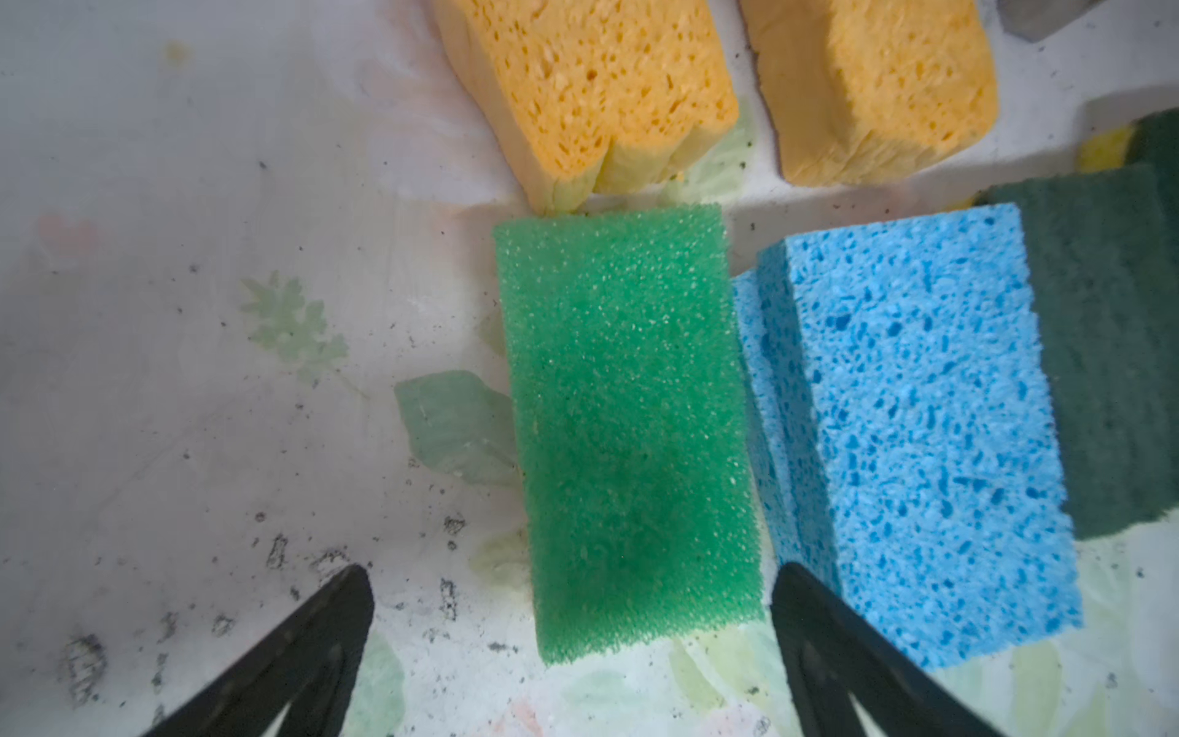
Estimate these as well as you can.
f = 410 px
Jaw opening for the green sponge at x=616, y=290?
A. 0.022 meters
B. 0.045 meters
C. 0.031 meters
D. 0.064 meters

D.

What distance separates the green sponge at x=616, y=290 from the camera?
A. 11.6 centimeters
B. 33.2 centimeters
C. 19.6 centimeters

A.

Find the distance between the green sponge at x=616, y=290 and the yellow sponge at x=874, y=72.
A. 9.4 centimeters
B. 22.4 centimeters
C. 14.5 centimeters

A.

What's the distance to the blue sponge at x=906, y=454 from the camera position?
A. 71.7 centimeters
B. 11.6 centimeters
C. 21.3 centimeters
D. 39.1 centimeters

B.

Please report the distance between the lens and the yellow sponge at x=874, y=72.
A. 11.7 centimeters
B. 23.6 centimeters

A.

